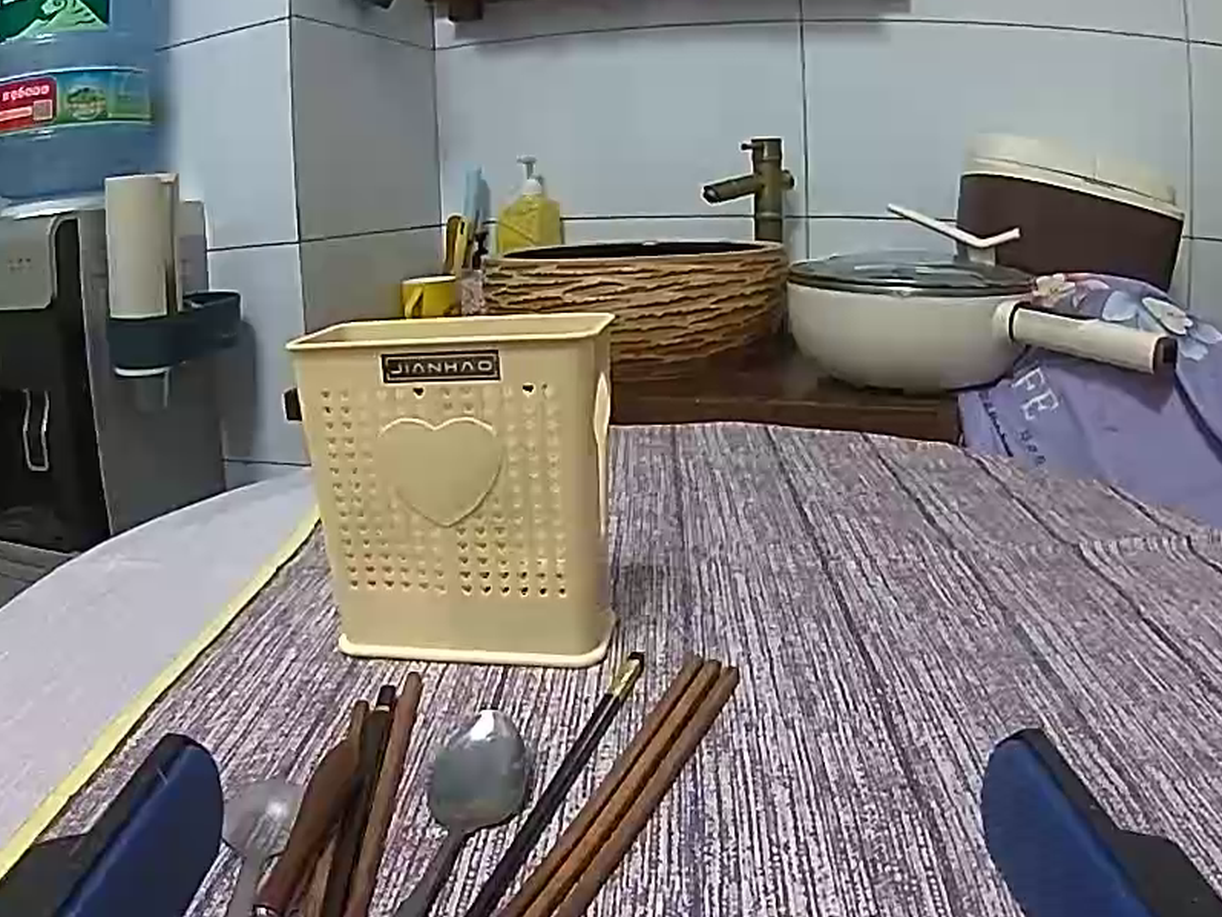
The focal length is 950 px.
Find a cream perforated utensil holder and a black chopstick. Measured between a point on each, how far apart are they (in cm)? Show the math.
Cream perforated utensil holder: at (456, 439), depth: about 41.1 cm
Black chopstick: at (592, 736), depth: about 37.1 cm
Gap in the image plane: about 13.5 cm
Depth gap = 41.1 - 37.1 = 4.0 cm
Total distance = sqrt(gap in the image plane^2 + depth gap^2) = sqrt(13.5^2 + 4.0^2) = 14.1 cm
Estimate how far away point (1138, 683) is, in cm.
37.2
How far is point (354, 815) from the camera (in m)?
0.315
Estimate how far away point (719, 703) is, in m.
0.390
